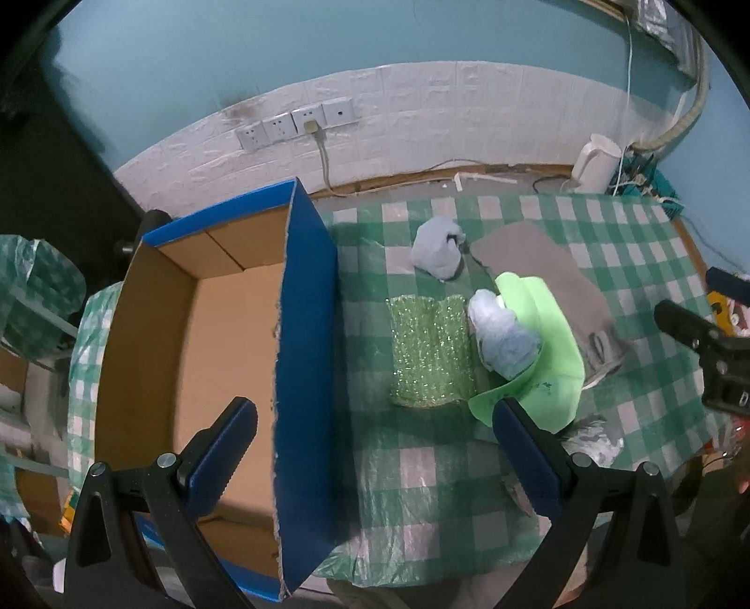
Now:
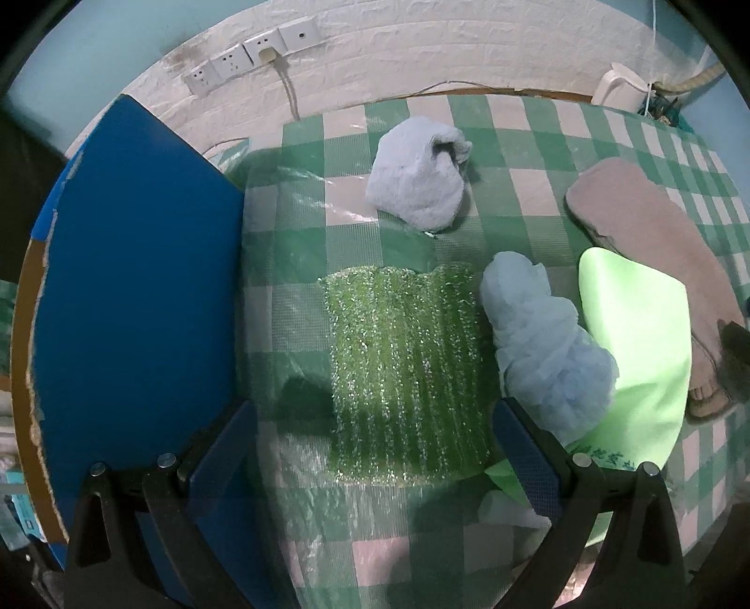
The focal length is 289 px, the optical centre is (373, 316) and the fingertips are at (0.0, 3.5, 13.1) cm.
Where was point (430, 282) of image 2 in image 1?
[442, 304]
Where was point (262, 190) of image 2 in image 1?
[348, 248]
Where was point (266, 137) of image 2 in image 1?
[345, 213]
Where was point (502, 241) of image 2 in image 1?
[480, 284]
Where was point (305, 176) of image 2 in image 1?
[374, 244]
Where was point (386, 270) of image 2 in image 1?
[421, 297]
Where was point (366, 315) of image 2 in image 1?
[411, 318]
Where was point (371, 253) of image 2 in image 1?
[411, 289]
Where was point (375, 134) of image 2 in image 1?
[413, 222]
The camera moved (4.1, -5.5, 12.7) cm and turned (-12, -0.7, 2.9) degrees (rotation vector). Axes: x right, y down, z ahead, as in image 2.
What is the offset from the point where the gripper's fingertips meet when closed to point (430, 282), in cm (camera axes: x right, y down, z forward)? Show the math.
In image 1: (442, 304)
Lens distortion: small
Without the rotation = (442, 304) rotated by (12, 0.7, -2.9) degrees = (446, 238)
Parallax in y = 238 − 282 = -44 px
Pixels from centre = 238 − 316 = -78 px
Depth = (focal length × move down − pixels from centre × move ahead) / parallax = (289 × (-5.5) − (-78) × 12.7) / (-44) = (-1589.5 − (-990.6)) / (-44) = -598.9 / (-44) = 13.6 cm
Right of the camera = (x − centre x) × depth / focal length = (430 − 373) × 13.6 / 289 = 2.7 cm
Down from the camera = (y − centre y) × depth / focal length = (282 − 316) × 13.6 / 289 = -1.6 cm
Offset = (right, down, depth) − fingertips = (2.7, -1.6, 13.6) − (0.0, 3.5, 13.1) = (2.7, -5.1, 0.5) cm
Is that point where the fingertips would close? no
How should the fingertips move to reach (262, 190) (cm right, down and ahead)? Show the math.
In image 1: (348, 248)
Lens distortion: too large to triangulate
Estimated depth ≈ 16.0 cm
Right of the camera ≈ -7.0 cm
Down from the camera ≈ -7.9 cm
Offset = (right, down, depth) − fingertips = (-7.0, -7.9, 16.0) − (0.0, 3.5, 13.1) = (-7.0, -11.4, 2.9) cm
Is that point where the fingertips would close? no
